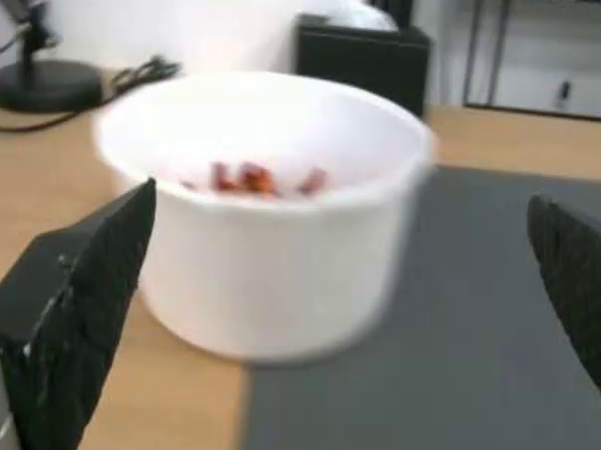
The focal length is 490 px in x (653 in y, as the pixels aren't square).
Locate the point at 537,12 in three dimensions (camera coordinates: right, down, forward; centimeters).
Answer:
(144.4, -97.1, 291.1)

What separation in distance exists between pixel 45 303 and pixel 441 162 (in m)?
0.562

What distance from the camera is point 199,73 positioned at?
832 millimetres

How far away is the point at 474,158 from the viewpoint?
61.7 cm

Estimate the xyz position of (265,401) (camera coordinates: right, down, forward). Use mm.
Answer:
(-20, 77, 286)

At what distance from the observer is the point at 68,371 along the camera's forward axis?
8.7 cm

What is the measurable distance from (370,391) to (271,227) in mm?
100

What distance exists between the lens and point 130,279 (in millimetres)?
115

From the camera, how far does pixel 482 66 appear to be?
304.0 cm

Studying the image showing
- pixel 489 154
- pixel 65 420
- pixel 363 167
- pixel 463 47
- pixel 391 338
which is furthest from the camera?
pixel 463 47

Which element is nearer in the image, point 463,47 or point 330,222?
point 330,222

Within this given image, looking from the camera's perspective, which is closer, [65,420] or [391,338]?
[65,420]

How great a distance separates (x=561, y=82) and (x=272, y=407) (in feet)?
10.914

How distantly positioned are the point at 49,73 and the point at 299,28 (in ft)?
1.165

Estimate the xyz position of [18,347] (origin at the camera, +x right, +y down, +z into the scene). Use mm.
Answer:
(-44, 14, 75)

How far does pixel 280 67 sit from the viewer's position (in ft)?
2.700

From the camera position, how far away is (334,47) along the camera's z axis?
68.2 cm

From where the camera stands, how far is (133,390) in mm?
289

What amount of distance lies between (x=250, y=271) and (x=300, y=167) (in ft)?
0.606

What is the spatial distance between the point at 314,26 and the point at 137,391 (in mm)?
501

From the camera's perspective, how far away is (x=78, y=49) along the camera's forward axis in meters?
0.825

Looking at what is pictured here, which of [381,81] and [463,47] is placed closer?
[381,81]

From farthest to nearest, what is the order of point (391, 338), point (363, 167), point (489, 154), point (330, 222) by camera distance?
point (489, 154)
point (363, 167)
point (391, 338)
point (330, 222)
